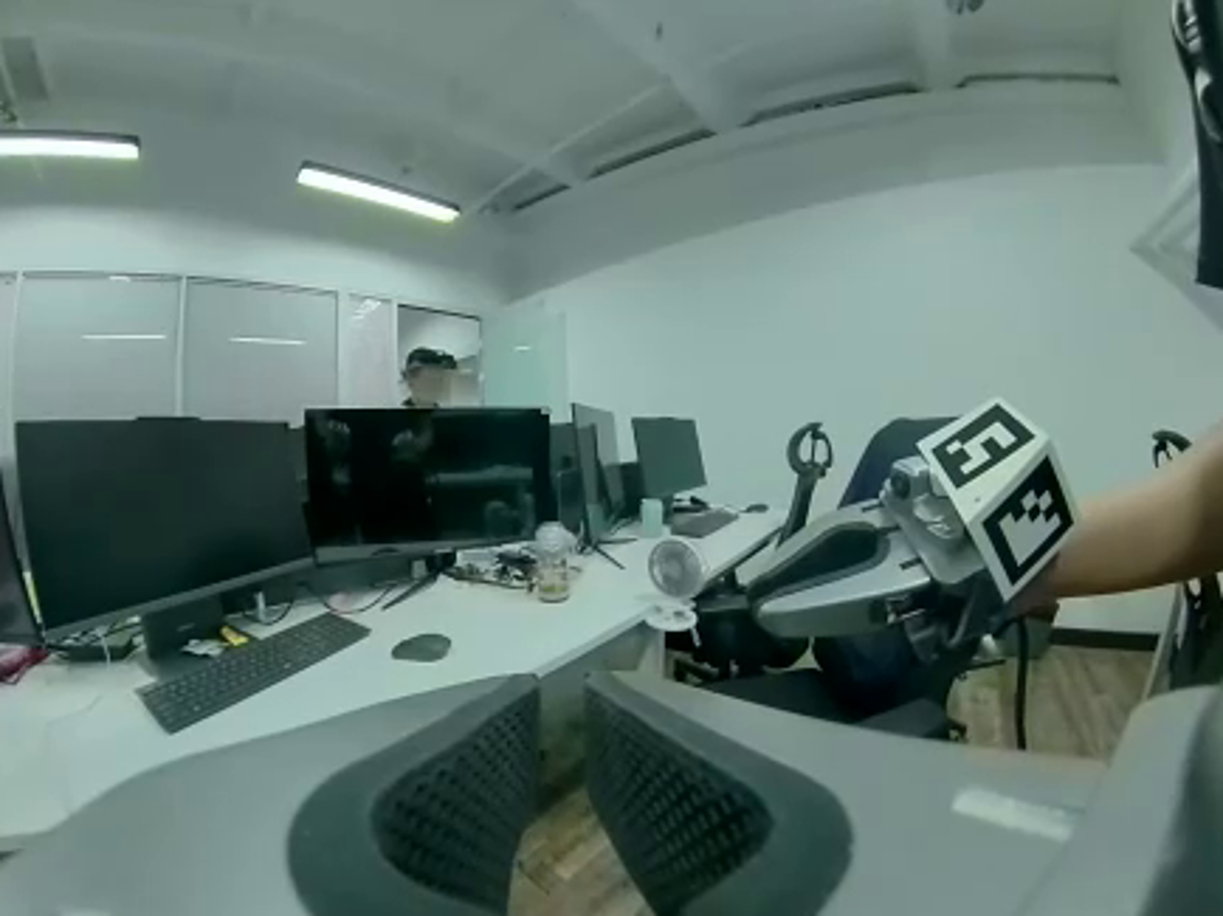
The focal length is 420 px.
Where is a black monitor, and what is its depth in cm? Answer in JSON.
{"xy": [401, 480], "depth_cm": 98.2}
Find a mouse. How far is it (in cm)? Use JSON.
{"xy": [432, 646], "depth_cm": 71.9}
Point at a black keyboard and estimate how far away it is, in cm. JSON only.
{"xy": [218, 694], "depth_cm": 49.4}
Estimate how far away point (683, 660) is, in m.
1.608
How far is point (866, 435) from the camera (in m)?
2.357
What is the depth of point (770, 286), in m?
2.697
